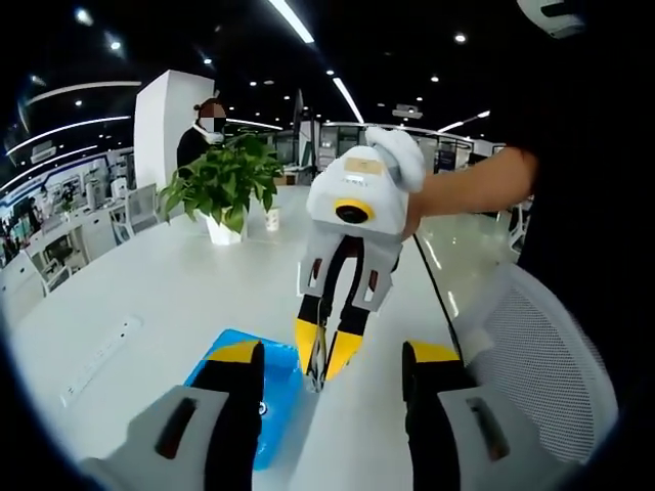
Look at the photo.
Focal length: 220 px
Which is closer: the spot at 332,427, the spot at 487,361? the spot at 332,427
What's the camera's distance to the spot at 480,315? 296 mm
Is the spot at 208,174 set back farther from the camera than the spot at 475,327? yes
